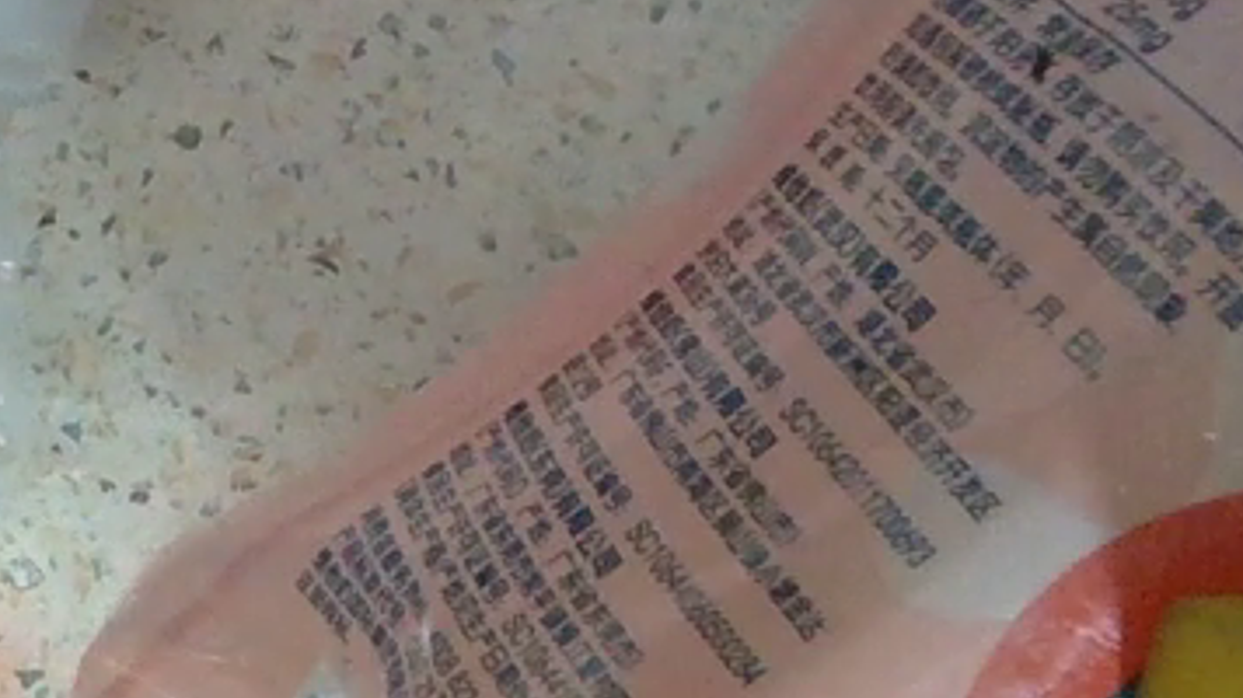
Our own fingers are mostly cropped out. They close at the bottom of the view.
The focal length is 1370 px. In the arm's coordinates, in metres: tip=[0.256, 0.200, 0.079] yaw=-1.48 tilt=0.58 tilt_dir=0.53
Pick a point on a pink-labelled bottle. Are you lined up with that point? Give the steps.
Pink-labelled bottle: pixel (787, 469)
Spot straight below the gripper: (493, 640)
Offset right in the picture ≈ 0.022 m
Offset up in the picture ≈ 0.013 m
Picture right, in the arm's axes = (cos(yaw), sin(yaw)) = (cos(-1.48), sin(-1.48)) = (0.091, -0.996)
Picture up, in the arm's axes = (-sin(yaw), cos(yaw)) = (0.996, 0.091)
Move = offset right × picture right + offset up × picture up = 0.022 × (0.091, -0.996) + 0.013 × (0.996, 0.091) = (0.015, -0.021) m
Target = tip + move = (0.256, 0.200) + (0.015, -0.021) = (0.271, 0.179) m
Distance to move = √(0.015² + (-0.021)²) = 0.026 m
Lined up (within 0.02 m)? 0.026 ≥ 0.02, so no
